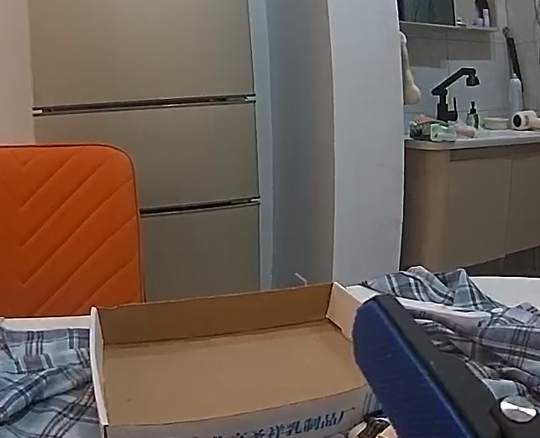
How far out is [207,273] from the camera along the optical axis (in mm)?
1240

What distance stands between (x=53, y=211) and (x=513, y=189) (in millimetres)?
1508

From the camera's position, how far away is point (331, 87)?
136.6 cm

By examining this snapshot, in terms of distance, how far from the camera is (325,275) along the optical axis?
1502 mm

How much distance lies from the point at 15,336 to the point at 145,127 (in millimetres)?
742

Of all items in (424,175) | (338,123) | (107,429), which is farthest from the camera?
(424,175)

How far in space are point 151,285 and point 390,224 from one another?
2.346 ft

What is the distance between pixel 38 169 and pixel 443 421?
28.26 inches

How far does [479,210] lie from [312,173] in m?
0.59

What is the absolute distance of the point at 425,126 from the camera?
150.5 centimetres

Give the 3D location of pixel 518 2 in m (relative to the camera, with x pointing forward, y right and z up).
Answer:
(1.984, 1.175, 0.882)

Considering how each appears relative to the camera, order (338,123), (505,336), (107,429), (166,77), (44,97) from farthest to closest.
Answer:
(338,123), (166,77), (44,97), (505,336), (107,429)

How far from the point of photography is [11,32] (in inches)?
54.43

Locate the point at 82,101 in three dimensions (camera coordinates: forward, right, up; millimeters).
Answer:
(1050, -404, 254)

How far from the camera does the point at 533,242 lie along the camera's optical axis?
5.807 ft

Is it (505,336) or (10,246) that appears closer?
(505,336)

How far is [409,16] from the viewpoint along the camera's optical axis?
6.005ft

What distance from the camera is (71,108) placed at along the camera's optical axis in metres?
1.04

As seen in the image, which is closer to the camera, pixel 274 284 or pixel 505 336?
pixel 505 336

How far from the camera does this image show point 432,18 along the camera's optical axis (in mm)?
1861

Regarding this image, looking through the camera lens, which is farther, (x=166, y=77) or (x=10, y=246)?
(x=166, y=77)

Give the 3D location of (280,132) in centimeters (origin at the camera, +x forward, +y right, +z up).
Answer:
(170.3, 3.9, 28.2)

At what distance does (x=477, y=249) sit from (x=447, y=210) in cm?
22.7
